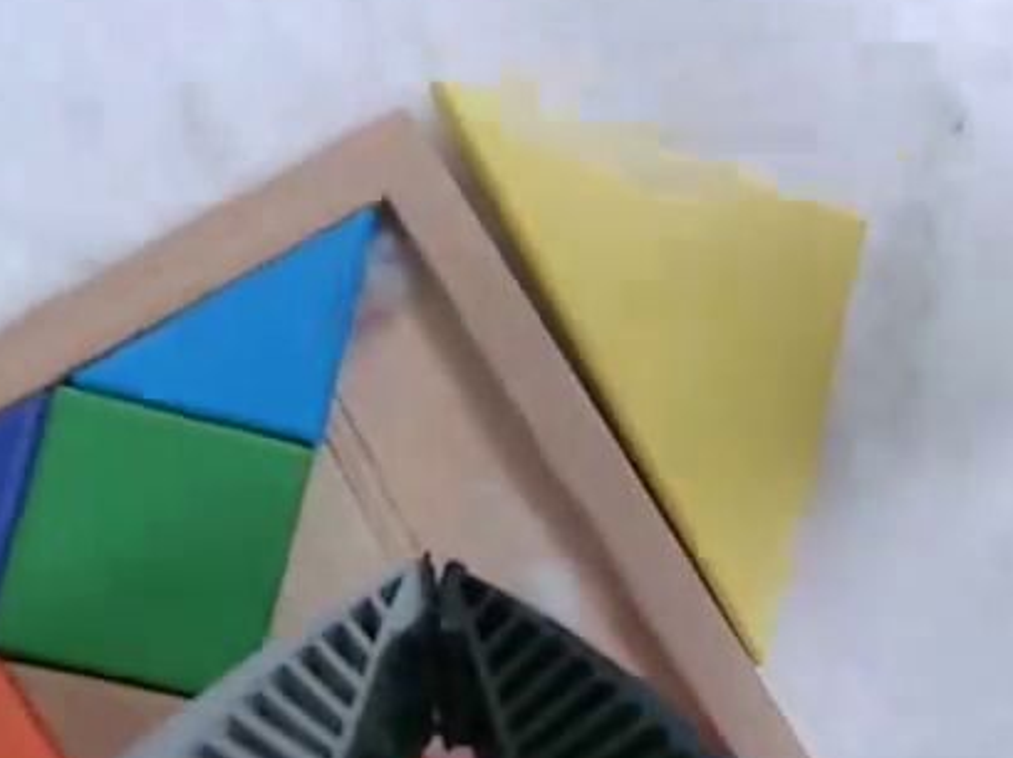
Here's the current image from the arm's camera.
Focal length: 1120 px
If a curtain were drawn across the photo starting from the right edge, would the green square be hidden before the centre is?
Answer:
no
To make the green square bump the yellow triangle by a sideways shove, should the shove go leftward or rightward, as the camera sees it?
Answer:
rightward
Rejecting the object shown higher in the frame, which of the green square or the yellow triangle would be chosen?
Answer:
the green square
If this photo were cut into a left photo and a right photo, which one, right or left, would the yellow triangle mostly fit into?
Answer:
right
